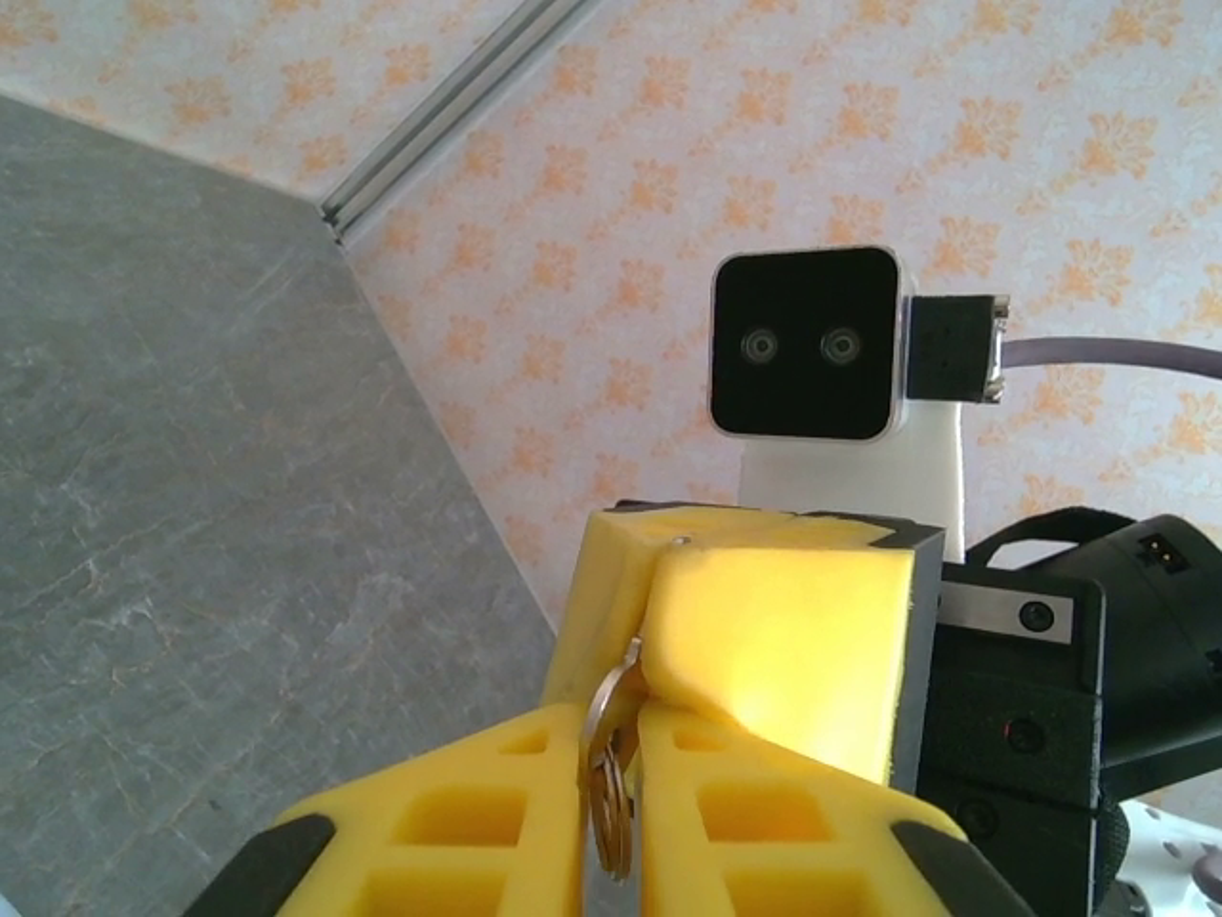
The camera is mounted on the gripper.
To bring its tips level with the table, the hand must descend 30 centimeters.
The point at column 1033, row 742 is 34 centimeters above the table.
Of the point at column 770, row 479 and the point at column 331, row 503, the point at column 331, row 503 is lower.
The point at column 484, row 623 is 0 centimeters above the table.
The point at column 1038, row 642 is 35 centimeters above the table.
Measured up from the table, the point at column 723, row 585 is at 33 centimeters.
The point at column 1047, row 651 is 35 centimeters above the table.
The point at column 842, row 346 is 35 centimeters above the table.
